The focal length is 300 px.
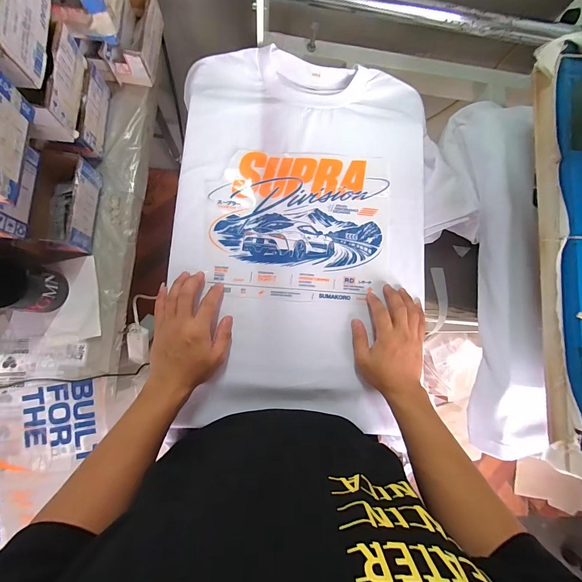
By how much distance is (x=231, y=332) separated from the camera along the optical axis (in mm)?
454

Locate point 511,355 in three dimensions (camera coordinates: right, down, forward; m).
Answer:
(0.362, 0.106, 0.496)

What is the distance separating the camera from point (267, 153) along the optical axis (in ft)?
1.622

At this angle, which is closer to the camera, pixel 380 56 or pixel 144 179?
pixel 144 179

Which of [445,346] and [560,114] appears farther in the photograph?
[445,346]

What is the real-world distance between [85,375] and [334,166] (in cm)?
56.5

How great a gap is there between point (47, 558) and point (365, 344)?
1.340ft

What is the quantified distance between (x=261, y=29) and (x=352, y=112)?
19.8 centimetres

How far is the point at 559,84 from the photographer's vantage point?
44.0 centimetres

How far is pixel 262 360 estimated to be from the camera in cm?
45.8

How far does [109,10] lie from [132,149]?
21.0 centimetres

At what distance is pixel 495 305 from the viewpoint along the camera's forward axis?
0.528 m

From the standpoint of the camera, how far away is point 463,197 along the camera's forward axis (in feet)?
1.844

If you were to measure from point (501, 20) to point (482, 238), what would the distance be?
0.364 metres

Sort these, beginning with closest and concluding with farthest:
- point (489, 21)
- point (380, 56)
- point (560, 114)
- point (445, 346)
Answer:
point (560, 114), point (489, 21), point (380, 56), point (445, 346)

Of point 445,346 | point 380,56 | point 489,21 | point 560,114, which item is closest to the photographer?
point 560,114

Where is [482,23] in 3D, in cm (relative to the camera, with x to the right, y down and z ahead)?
(32.9, -45.9, 51.9)

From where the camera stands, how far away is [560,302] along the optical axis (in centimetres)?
40.6

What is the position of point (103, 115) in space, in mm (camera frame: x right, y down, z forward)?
(-367, -343, 591)

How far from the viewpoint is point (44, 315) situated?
1.768ft

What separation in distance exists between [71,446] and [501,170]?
90.3cm

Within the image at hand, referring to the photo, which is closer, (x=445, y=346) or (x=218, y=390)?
(x=218, y=390)

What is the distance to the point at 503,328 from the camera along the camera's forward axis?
510 millimetres
